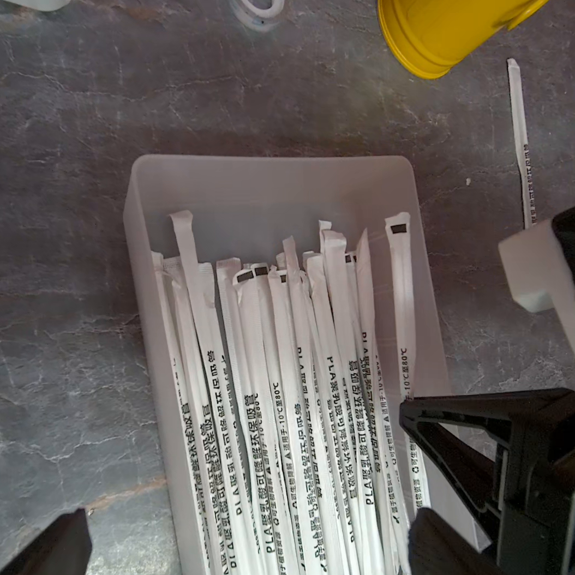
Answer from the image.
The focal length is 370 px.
Moving straight along its axis, the tool tip reaches the level of the straws at (270, 392) after 5 inches.
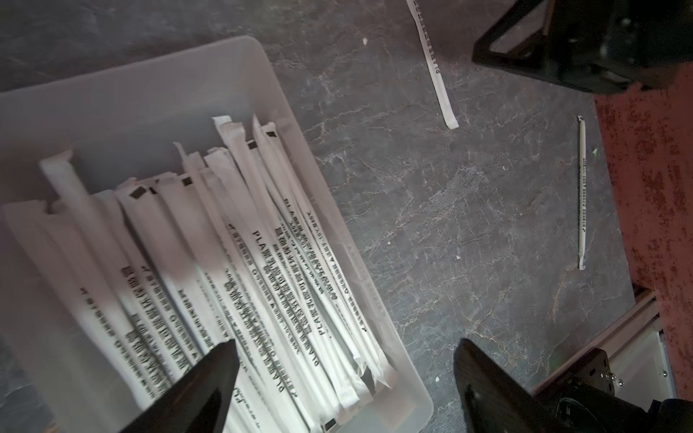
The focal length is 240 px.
Moving straight along its axis, the tool tip reaches the level of the straws at (262, 281) after 4 inches.
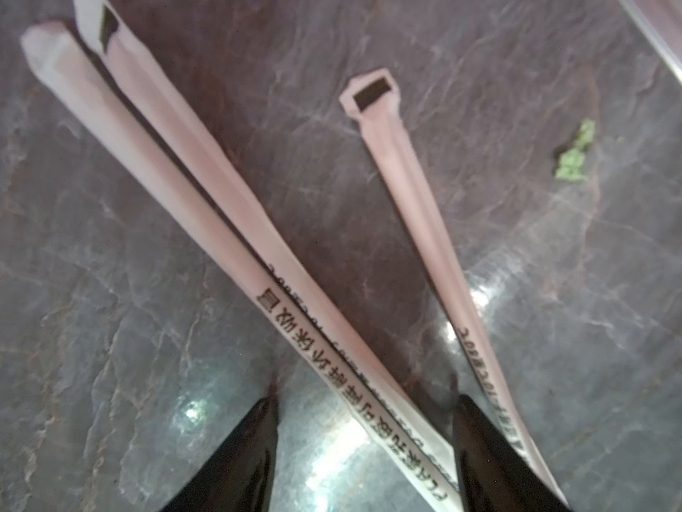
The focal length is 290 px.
Moving straight along its axis, the tool tip reaches the level of the green scrap at (576, 155) after 1 inch.
